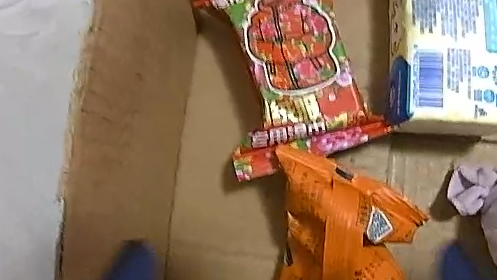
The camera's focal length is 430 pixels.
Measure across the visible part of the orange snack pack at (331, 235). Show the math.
True span ~ 6.2 cm
Opposite edges: (286, 232), (411, 241)
Span in pixels = sqrt((411 - 286)**2 + (241 - 232)**2) = 125 px
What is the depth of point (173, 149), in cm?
23.1
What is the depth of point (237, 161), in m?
0.21
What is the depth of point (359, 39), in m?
0.25
